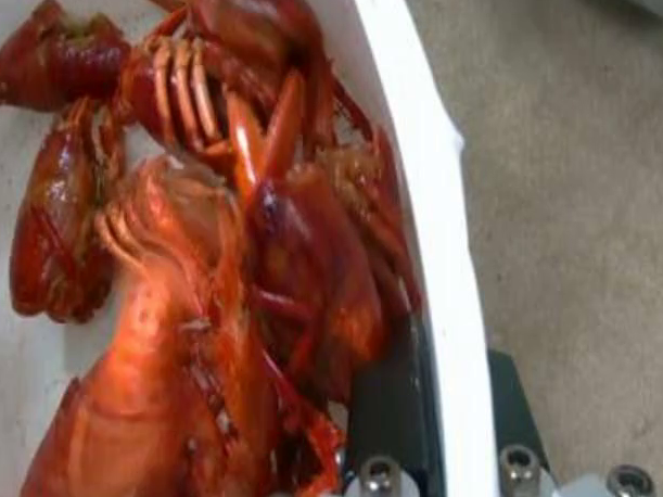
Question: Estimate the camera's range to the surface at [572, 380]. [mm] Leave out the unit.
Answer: 665

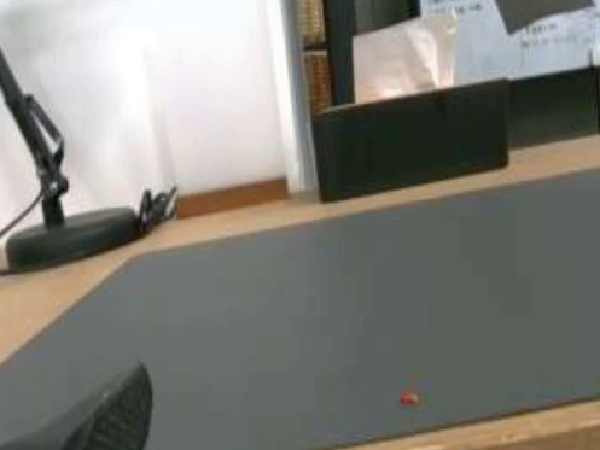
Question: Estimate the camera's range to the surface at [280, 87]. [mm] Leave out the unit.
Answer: 836

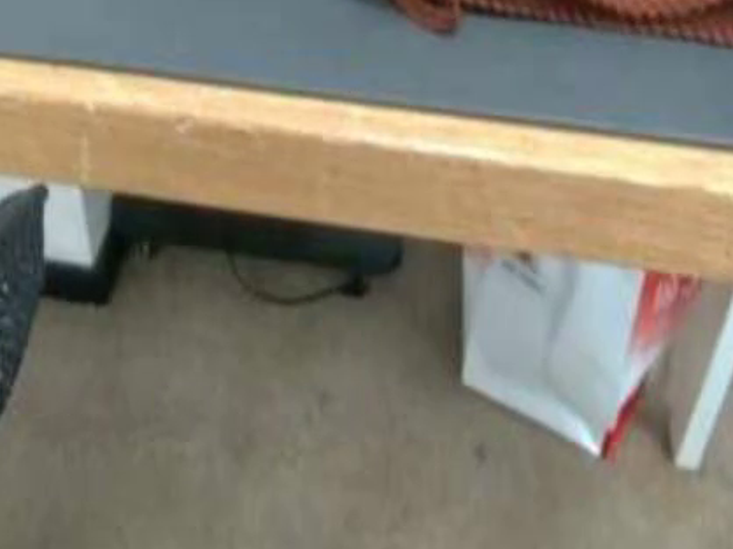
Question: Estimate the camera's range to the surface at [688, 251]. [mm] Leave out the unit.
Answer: 213

